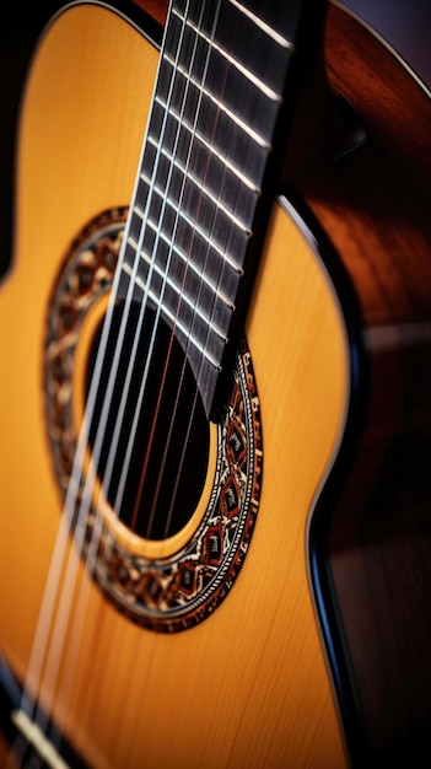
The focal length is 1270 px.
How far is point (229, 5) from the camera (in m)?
0.426
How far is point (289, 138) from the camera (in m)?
0.416
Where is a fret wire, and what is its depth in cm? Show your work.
Position in the image: (232, 60)
Opposite edges: (174, 11), (280, 101)
Size in the image = sqrt((280 - 174)^2 + (101 - 11)^2) = 139 px
Actual size: about 4.5 cm
Distance = focal length * actual size / size in the image = 1270 * 4.5 / 139 = 41.1 cm
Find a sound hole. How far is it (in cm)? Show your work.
Position in the image: (146, 426)
Opposite edges: (134, 306), (161, 537)
Size in the image = sqrt((161 - 134)^2 + (537 - 306)^2) = 233 px
Actual size: about 9.2 cm
Distance = focal length * actual size / size in the image = 1270 * 9.2 / 233 = 50.1 cm
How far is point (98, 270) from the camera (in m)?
0.531
